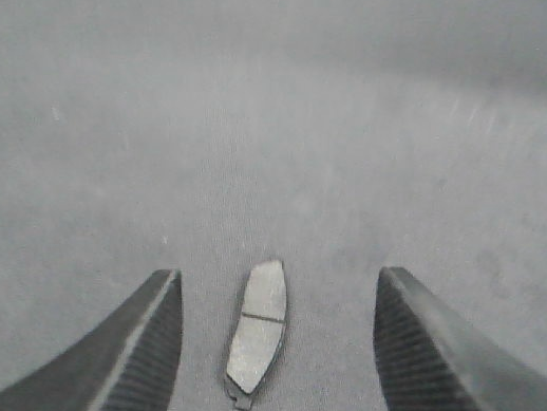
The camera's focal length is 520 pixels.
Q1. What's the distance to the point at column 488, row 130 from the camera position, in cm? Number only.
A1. 51.2

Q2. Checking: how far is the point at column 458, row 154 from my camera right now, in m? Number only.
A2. 0.494

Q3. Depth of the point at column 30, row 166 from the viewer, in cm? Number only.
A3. 47.1

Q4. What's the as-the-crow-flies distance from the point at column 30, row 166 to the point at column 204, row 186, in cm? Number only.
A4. 15.7

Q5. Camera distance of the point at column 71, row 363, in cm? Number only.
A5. 8.0

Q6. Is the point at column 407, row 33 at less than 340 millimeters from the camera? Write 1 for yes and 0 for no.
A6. 0

